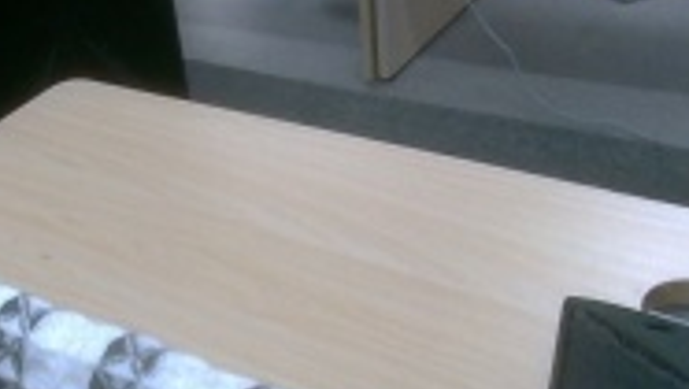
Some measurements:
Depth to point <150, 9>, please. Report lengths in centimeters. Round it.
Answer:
approximately 148cm
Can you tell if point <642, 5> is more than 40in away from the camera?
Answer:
yes
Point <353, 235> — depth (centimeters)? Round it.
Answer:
approximately 51cm
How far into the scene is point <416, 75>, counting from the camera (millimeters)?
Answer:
approximately 1916mm
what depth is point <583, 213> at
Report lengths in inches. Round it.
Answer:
approximately 20in
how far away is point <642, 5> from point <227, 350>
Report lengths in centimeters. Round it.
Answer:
approximately 186cm
